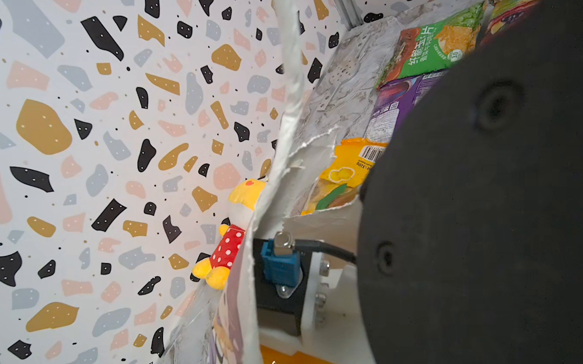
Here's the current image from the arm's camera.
Input: Please report the distance between the lens and the point at x=338, y=126. I need it in metres. Reply in plain English.
Output: The point at x=338, y=126 sits about 0.571 metres away.
Input: Does the point at x=223, y=268 lie farther from the camera than the point at x=269, y=131?
Output: nope
Input: Which has more distance from the camera: the point at x=72, y=175 or the point at x=356, y=79? Reply in plain English.
Output: The point at x=356, y=79 sits farther back.
Input: Compute the depth of the point at x=76, y=126 in camera coordinates. I need it in metres. Reply in plain English.
Output: That's 0.408 metres.
Input: How far back from the lens is the point at x=24, y=352 (metres)? Reply in plain English.
Output: Depth: 0.359 metres.
